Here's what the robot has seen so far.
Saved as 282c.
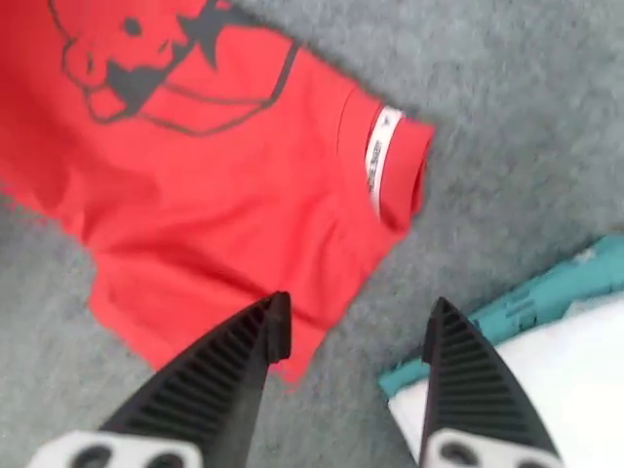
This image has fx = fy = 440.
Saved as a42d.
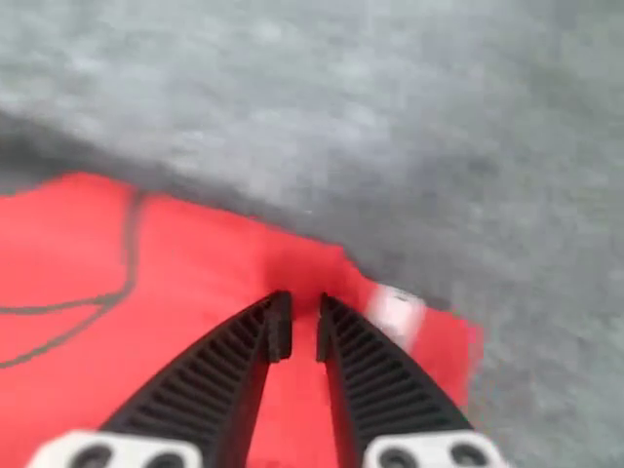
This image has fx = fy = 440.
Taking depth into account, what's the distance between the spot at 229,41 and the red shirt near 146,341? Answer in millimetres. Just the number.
86

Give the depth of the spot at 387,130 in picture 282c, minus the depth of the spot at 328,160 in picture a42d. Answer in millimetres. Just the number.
127

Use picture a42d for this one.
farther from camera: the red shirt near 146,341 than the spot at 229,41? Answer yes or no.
Yes

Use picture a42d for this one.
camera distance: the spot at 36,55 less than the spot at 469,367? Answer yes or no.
Yes

